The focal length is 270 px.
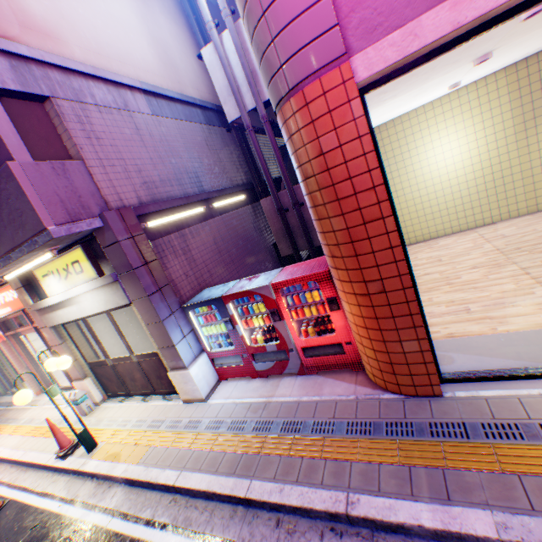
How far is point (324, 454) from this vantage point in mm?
3762

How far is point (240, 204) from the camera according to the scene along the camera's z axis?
9.74 meters

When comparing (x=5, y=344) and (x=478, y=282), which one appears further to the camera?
(x=5, y=344)

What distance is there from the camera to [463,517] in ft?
8.59

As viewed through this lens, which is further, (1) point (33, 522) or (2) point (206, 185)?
(2) point (206, 185)

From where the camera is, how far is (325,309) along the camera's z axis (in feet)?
16.8

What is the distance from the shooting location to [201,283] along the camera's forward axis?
697 cm

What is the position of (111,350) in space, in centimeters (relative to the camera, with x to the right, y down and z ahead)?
(-503, 250, 854)

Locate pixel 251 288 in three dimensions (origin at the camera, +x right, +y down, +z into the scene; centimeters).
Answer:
(-36, 33, 516)

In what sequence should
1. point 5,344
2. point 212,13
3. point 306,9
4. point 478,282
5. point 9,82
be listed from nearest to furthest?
1. point 306,9
2. point 9,82
3. point 478,282
4. point 5,344
5. point 212,13

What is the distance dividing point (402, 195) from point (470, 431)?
27.2 feet

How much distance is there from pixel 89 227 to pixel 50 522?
5239 millimetres

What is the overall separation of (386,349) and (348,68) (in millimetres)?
3592

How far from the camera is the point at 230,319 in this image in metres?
5.62

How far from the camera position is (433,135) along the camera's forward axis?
29.0 ft

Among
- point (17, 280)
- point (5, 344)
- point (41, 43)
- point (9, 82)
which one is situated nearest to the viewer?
point (9, 82)

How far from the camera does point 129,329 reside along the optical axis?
923cm

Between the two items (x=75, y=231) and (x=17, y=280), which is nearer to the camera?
(x=75, y=231)

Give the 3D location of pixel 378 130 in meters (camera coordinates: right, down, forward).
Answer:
(3.68, -4.81, 9.30)

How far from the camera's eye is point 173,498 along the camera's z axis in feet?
14.0

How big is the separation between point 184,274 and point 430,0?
597cm

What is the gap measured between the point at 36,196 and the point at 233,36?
21.1 ft

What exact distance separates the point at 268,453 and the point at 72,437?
5332 mm
